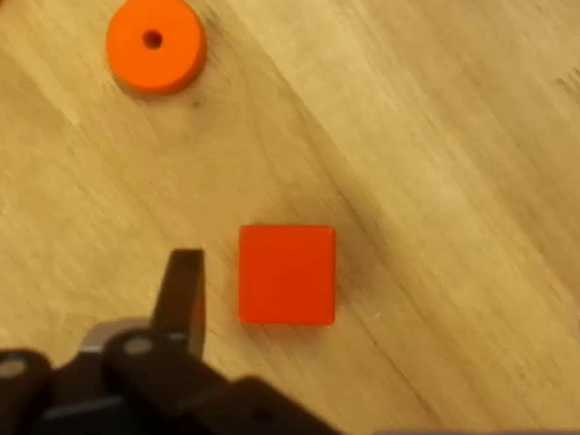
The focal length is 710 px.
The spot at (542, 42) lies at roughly 0.265 m from the camera.
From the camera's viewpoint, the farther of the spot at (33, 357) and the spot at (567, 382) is the spot at (567, 382).
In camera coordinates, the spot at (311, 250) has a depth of 0.238 m.
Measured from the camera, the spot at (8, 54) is 0.271 m away.
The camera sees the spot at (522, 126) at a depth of 0.265 m.
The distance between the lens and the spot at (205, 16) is 0.268 m.
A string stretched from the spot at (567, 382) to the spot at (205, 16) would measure 0.190 m.
